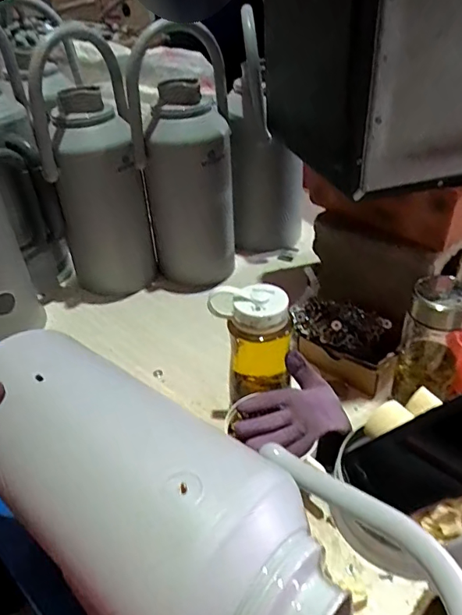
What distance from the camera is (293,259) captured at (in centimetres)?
94.6

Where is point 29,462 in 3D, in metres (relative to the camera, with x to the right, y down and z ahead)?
(-0.166, 0.128, 0.381)

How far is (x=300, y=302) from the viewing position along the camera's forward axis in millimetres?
699

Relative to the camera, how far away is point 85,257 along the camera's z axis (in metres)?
1.035

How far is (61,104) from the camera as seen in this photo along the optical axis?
2.461 feet

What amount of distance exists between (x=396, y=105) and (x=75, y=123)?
468mm

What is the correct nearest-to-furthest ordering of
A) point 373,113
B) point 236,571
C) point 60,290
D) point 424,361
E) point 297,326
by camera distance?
point 236,571, point 373,113, point 424,361, point 297,326, point 60,290

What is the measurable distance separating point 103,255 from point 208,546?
835 millimetres

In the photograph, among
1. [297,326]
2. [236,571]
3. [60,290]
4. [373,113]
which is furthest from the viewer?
[60,290]

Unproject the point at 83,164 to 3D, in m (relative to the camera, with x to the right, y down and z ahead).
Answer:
(-0.235, -0.227, 0.748)

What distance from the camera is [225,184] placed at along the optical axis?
81.4cm

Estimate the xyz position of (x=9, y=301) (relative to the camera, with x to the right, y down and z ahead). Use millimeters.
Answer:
(-348, -10, 733)

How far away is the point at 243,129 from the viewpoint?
32.98 inches

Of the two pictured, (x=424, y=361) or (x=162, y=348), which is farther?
(x=162, y=348)

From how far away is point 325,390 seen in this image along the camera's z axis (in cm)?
58.4

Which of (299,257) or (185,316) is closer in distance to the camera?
(185,316)

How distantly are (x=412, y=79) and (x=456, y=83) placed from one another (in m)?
0.048

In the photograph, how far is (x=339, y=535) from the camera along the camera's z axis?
513 mm

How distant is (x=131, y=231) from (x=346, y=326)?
506mm

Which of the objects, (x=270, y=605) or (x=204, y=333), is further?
(x=204, y=333)

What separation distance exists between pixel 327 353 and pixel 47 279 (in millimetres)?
548

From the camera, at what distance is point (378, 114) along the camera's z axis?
48.5 centimetres

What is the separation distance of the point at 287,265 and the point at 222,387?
34.7cm
